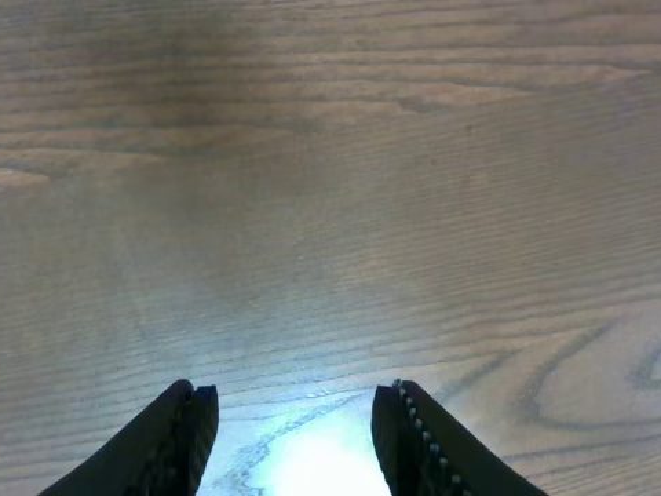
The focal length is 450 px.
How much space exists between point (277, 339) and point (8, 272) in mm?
174

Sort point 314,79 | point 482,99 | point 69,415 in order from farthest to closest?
point 482,99, point 314,79, point 69,415

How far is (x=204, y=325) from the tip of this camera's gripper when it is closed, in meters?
0.20

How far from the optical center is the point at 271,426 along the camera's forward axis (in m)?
0.29

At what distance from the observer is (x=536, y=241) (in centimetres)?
33.9

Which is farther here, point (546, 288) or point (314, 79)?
point (546, 288)

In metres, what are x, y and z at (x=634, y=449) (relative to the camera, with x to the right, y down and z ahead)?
(0.223, 0.149, 0.345)

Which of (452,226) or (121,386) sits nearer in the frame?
(121,386)

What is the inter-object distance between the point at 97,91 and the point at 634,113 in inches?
15.61

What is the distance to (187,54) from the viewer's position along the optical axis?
0.964 ft

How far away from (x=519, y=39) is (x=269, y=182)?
0.725 ft

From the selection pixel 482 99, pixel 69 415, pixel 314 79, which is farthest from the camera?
pixel 482 99

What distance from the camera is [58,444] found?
0.861ft

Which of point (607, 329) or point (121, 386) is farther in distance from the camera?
point (607, 329)

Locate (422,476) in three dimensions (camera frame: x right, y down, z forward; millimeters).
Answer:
(16, 40, 80)

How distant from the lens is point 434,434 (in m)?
0.07

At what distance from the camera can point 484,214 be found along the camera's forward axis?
1.088 feet

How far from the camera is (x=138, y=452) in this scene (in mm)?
64

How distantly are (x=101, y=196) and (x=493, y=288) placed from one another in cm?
27.6

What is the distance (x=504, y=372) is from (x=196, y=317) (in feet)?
0.72

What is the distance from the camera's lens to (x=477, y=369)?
323 mm

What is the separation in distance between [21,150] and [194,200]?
0.11 meters

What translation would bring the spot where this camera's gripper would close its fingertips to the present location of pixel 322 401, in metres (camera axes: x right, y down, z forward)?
(0.003, 0.069, 0.204)

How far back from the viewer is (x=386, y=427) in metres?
0.10

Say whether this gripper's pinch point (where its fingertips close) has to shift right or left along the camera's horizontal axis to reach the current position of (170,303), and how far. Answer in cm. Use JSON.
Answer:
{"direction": "left", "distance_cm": 9.6}

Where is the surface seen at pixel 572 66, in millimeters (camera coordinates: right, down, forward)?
(184, -139, 355)

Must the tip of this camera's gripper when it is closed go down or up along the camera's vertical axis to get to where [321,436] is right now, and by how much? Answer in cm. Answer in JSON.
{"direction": "down", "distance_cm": 9.1}
